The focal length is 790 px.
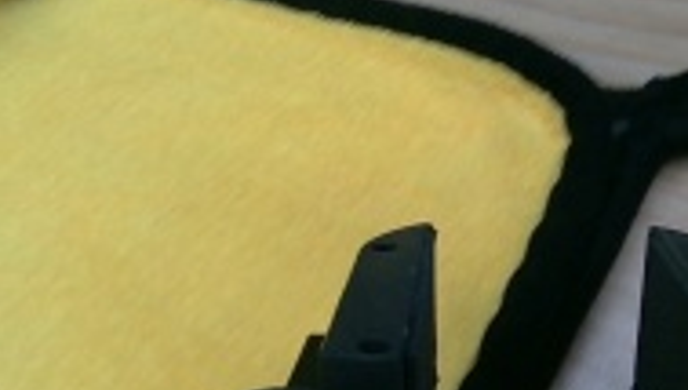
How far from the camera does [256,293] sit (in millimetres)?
143

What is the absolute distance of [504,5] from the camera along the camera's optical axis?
0.627 feet

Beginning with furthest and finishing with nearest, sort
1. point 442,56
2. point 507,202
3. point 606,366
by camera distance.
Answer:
point 442,56, point 507,202, point 606,366

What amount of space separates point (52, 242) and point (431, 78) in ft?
0.266

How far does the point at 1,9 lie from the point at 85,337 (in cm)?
10.0

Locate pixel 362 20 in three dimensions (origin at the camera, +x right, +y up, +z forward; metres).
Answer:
(0.005, 0.039, 0.185)

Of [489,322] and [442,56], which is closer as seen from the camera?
[489,322]

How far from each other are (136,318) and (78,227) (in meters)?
0.026

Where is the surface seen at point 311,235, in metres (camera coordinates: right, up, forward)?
(-0.006, -0.008, 0.151)

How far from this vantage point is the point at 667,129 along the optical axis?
6.03 inches

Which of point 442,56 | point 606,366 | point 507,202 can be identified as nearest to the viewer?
point 606,366

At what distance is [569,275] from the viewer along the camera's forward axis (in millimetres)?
139

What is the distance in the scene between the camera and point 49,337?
0.146 meters

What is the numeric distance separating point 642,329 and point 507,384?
3.6 centimetres

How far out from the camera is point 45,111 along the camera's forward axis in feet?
0.604

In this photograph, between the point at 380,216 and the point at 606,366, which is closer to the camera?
the point at 606,366

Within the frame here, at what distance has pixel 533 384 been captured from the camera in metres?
0.128

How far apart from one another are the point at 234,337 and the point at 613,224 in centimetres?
7.1

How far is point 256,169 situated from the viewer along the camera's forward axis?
6.42 inches

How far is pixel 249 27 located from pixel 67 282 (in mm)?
72

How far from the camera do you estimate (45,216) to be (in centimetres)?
16.4

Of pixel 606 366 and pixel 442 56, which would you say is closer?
pixel 606 366

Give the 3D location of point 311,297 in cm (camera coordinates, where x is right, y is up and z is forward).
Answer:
(-0.5, -1.7, 13.6)
